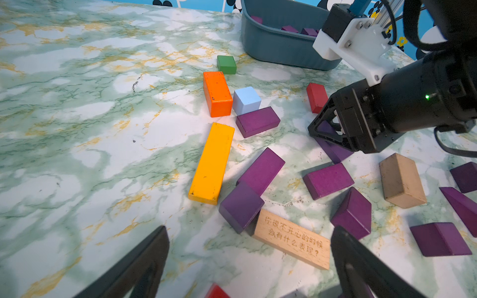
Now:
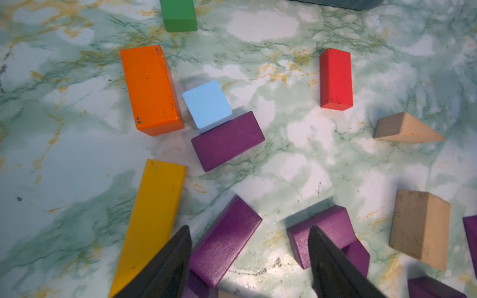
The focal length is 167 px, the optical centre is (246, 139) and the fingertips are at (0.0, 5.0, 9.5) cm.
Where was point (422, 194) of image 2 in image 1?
[392, 155]
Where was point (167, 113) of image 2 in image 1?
[227, 97]
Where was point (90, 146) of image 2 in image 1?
[176, 119]
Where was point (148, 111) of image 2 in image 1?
[217, 95]
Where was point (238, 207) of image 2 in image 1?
[268, 152]
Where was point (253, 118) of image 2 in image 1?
[272, 109]
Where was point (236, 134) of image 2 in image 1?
[263, 115]
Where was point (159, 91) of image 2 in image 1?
[223, 88]
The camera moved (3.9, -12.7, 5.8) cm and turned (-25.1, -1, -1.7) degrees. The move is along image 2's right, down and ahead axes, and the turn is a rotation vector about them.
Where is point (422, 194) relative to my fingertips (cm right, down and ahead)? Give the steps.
In image 1: (392, 155)
Lens distortion: small
Corrected for the turn = (392, 155) rotated by (25.1, 1, 1.7) degrees = (405, 84)
Disparity in y = 84 - 194 = -110 px
Pixels from centre = 84 - 139 = -55 px
Depth = (focal length · move down - pixels from centre · move ahead) / disparity = (167 · (-12.7) - (-55) · 5.8) / (-110) = (-2120.9 - (-319)) / (-110) = -1801.9 / (-110) = 16.4 cm
Right of the camera ≈ 17.3 cm
Down from the camera ≈ 5.1 cm
From the fingertips = (right, down, depth) - fingertips = (17.3, 5.1, 16.4) - (0.0, 5.0, 9.5) = (17.3, 0.1, 6.9) cm
If I closed now, would that point be between the fingertips? no
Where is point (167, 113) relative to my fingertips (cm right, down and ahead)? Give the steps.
In image 1: (227, 97)
Lens distortion: small
Corrected for the turn = (227, 97) rotated by (25.1, 1, 1.7) degrees = (228, 2)
Disparity in y = 2 - 113 = -111 px
Pixels from centre = 2 - 139 = -137 px
Depth = (focal length · move down - pixels from centre · move ahead) / disparity = (167 · (-12.7) - (-137) · 5.8) / (-111) = (-2120.9 - (-794.6)) / (-111) = -1326.3 / (-111) = 11.9 cm
Right of the camera = (x - centre x) · depth / focal length = (167 - 246) · 11.9 / 167 = -5.6 cm
Down from the camera = (y - centre y) · depth / focal length = (113 - 139) · 11.9 / 167 = -1.9 cm
From the fingertips = (right, down, depth) - fingertips = (-5.6, -1.9, 11.9) - (0.0, 5.0, 9.5) = (-5.6, -6.9, 2.4) cm
If I closed now, would that point be between the fingertips? no
